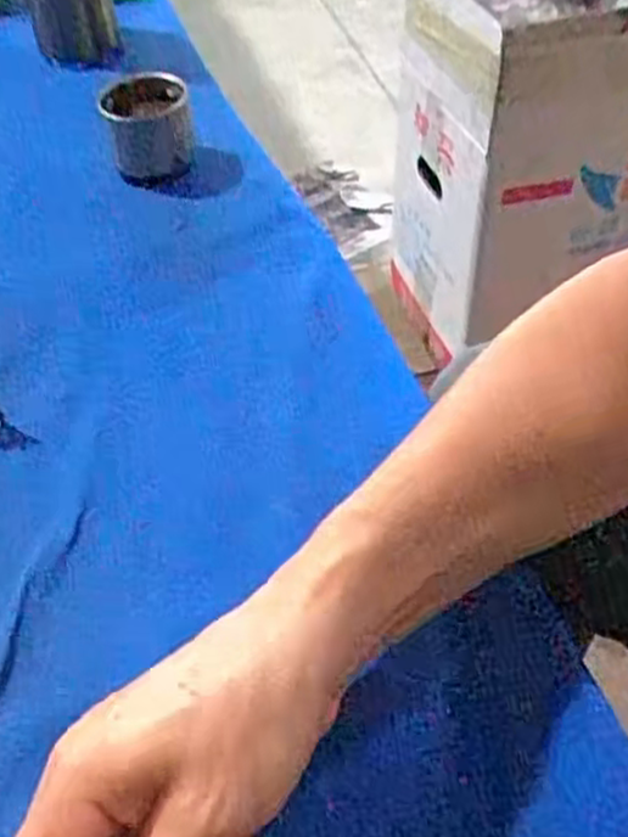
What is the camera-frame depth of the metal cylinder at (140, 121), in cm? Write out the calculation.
Opposite edges: (146, 71), (146, 184)
True size parallel to the image plane: about 7.9 cm
Size in the image = 184 - 71 = 113 px
Focal length: about 890 px
Depth = focal length * true size / size in the image = 890 * 7.9 / 113 = 62.2 cm
